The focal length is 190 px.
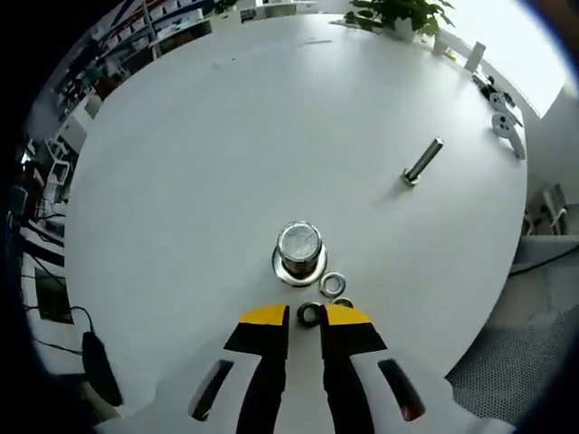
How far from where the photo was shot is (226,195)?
0.529 ft

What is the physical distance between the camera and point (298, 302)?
0.432 feet

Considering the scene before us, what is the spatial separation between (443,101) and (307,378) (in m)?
0.466

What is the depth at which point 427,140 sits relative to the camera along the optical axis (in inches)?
7.58

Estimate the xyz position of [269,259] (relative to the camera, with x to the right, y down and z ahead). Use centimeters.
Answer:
(-2.5, 2.9, 14.3)

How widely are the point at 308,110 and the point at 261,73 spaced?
0.140 metres

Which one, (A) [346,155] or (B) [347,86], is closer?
(A) [346,155]

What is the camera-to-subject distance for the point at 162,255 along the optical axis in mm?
141

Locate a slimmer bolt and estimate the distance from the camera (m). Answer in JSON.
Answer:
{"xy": [422, 161], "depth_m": 0.138}

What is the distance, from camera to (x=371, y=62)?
0.274 metres

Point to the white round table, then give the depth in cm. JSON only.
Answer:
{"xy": [226, 163], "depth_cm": 17.4}

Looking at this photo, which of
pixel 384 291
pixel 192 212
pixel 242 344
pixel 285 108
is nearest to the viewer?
pixel 242 344

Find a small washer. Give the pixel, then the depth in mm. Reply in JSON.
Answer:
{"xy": [309, 314], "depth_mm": 128}

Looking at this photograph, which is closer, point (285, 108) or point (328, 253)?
point (328, 253)

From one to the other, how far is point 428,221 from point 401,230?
3.5cm

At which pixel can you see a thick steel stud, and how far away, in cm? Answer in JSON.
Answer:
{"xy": [299, 249], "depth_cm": 7.9}

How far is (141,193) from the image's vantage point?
164 millimetres

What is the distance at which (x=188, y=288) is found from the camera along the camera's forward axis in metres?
0.132

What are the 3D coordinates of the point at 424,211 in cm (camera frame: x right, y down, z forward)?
(11.9, -1.0, 15.8)

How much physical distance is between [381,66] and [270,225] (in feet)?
1.278

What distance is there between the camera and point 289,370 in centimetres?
11.2
